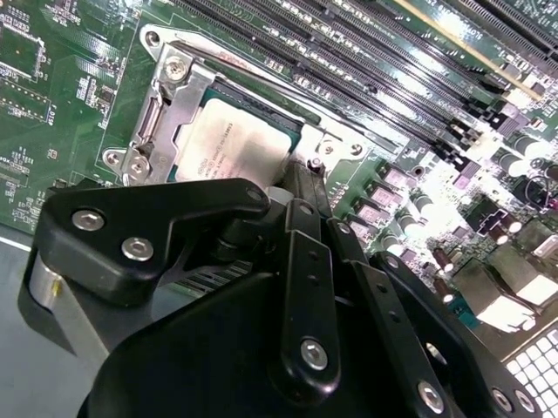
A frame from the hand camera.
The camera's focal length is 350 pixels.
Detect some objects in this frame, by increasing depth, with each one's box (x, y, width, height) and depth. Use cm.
black RAM slot: [448, 0, 110, 76]; 12.8 cm
green motherboard: [0, 0, 558, 280]; 14.2 cm
cylindrical capacitor: [513, 135, 35, 24]; 14.6 cm
cylindrical capacitor: [499, 152, 29, 25]; 15.0 cm
cylindrical capacitor: [544, 165, 14, 17]; 15.9 cm
cylindrical capacitor: [413, 195, 23, 24]; 16.1 cm
cylindrical capacitor: [500, 214, 22, 19]; 16.1 cm
cylindrical capacitor: [398, 214, 25, 24]; 16.6 cm
cylindrical capacitor: [488, 226, 20, 20]; 16.6 cm
cylindrical capacitor: [382, 234, 23, 23]; 17.5 cm
cylindrical capacitor: [432, 248, 22, 25]; 17.8 cm
cylindrical capacitor: [432, 278, 23, 26]; 18.5 cm

